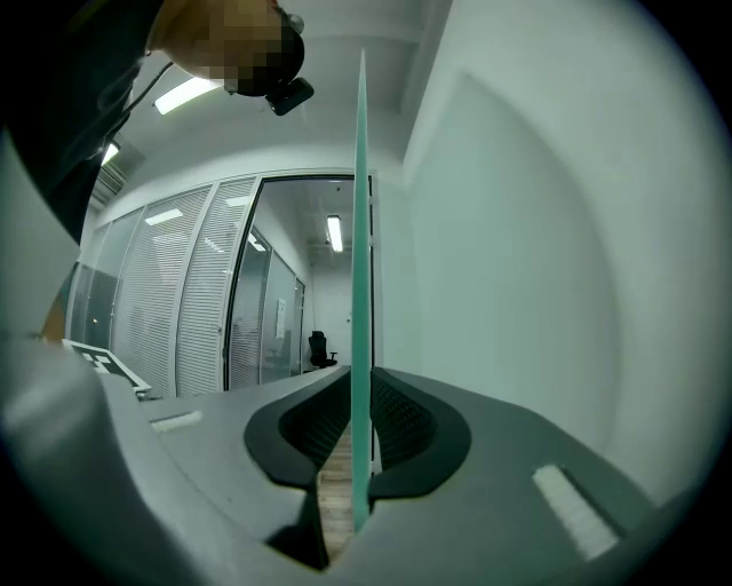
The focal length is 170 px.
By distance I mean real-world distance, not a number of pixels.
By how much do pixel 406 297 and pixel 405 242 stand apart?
0.325 metres

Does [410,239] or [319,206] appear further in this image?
[319,206]

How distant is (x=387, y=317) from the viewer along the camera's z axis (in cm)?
85.8

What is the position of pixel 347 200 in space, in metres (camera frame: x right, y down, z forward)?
(-0.344, -1.578, 2.969)

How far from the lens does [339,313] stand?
4068mm

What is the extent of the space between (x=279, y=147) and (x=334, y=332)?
3606 mm

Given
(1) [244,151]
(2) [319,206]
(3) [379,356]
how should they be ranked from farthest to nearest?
(2) [319,206] → (1) [244,151] → (3) [379,356]

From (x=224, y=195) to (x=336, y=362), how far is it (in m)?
3.610

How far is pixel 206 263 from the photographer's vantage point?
860 mm

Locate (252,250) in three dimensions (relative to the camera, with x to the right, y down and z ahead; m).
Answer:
(-1.280, -0.410, 1.715)

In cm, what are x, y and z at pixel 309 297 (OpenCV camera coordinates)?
(-137.4, 25.7, 406.6)

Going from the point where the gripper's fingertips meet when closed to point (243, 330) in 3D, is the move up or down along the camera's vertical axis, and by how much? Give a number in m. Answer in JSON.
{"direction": "down", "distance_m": 0.400}

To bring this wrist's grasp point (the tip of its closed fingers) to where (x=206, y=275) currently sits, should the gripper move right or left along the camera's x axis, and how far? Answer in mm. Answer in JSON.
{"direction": "left", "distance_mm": 984}

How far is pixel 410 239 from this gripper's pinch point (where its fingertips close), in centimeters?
96.9

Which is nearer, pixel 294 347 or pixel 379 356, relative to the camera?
pixel 379 356

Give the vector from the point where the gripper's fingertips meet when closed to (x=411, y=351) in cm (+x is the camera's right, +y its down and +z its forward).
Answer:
(23.6, 27.8, 71.5)

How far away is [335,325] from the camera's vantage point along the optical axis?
398.3 cm

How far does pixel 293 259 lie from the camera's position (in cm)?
312.2

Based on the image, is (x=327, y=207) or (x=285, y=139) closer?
(x=285, y=139)

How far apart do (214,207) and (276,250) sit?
1.395m

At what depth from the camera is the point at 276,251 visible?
2339 mm

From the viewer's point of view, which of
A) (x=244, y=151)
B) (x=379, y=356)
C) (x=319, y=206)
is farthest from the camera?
(x=319, y=206)

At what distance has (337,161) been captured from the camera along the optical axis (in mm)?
1119

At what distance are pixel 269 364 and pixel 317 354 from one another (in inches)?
61.16

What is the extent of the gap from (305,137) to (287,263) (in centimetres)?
206.8

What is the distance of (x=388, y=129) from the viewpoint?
50.52 inches

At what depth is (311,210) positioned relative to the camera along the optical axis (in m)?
3.115
